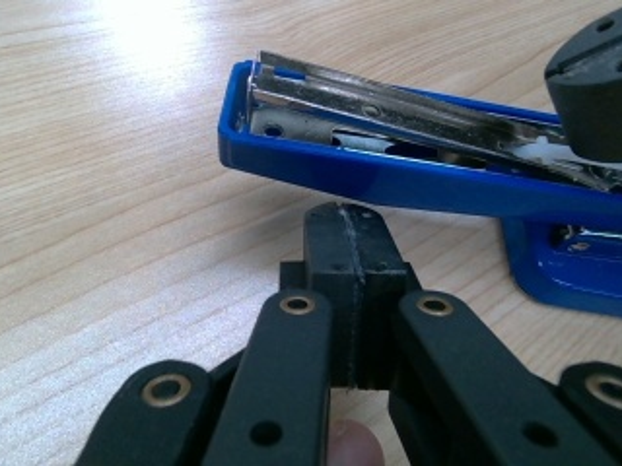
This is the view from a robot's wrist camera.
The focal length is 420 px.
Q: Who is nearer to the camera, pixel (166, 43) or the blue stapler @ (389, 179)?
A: the blue stapler @ (389, 179)
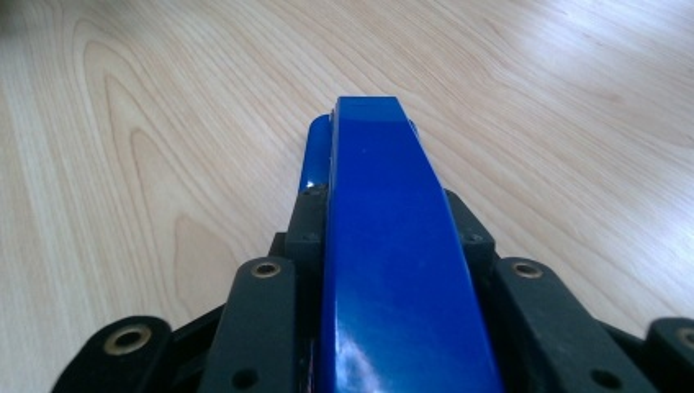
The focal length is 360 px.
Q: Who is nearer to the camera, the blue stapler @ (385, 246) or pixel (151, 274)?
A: the blue stapler @ (385, 246)
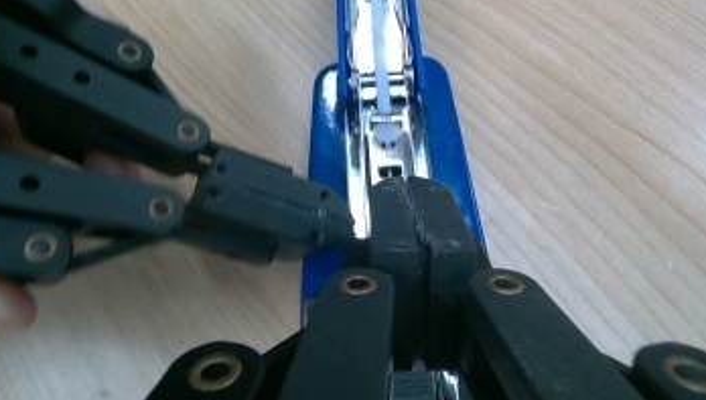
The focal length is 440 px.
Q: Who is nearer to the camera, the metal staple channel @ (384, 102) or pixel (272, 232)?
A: pixel (272, 232)
